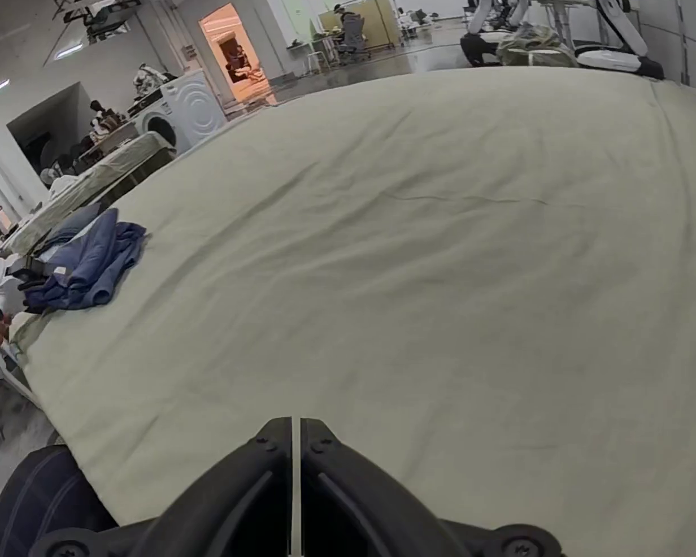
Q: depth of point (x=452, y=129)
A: Approximately 0.425 metres
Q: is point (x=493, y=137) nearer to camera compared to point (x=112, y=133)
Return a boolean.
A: True
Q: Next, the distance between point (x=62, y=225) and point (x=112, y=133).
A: Approximately 2.059 metres
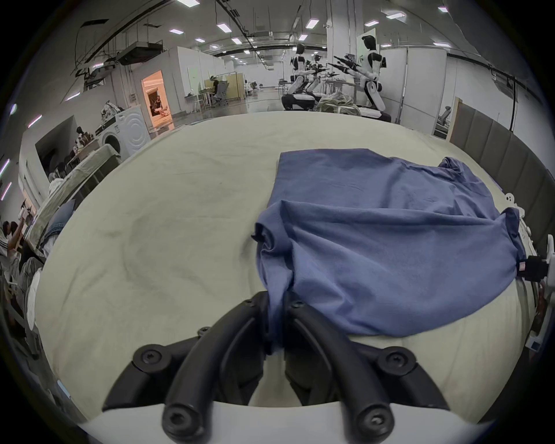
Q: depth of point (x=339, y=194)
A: Approximately 0.191 metres
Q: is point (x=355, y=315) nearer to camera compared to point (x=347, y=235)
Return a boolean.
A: True
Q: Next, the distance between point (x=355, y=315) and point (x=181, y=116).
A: Approximately 7.581 metres
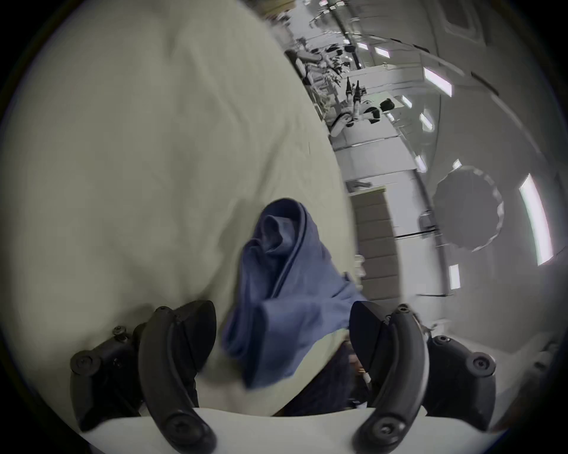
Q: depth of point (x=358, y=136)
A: Approximately 3.281 metres
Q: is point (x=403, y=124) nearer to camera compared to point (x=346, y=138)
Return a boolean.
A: False
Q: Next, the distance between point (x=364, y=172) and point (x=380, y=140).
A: Approximately 1.052 metres
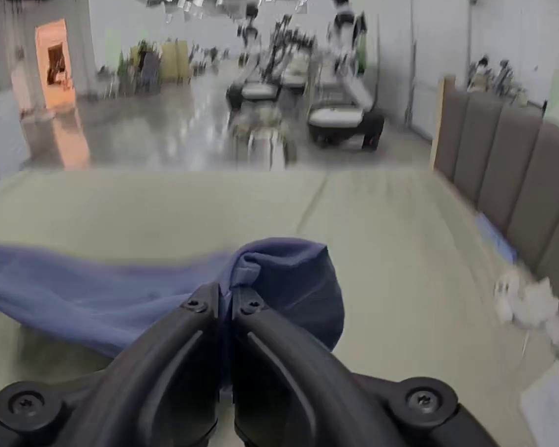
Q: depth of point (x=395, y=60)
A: Approximately 3.100 metres
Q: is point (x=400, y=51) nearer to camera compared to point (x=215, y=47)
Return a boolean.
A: True
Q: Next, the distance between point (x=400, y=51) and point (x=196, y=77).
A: Approximately 5.854 metres
